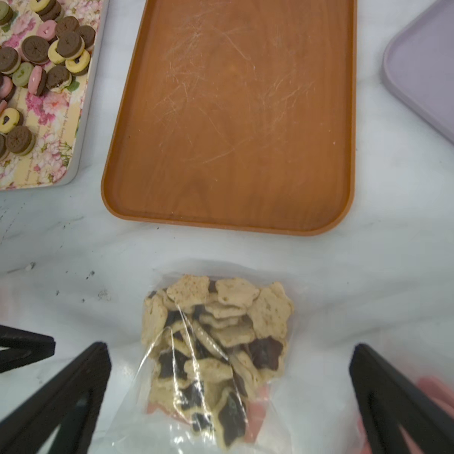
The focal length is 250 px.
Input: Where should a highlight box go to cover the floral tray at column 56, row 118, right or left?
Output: left
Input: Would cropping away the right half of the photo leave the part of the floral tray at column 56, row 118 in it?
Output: yes
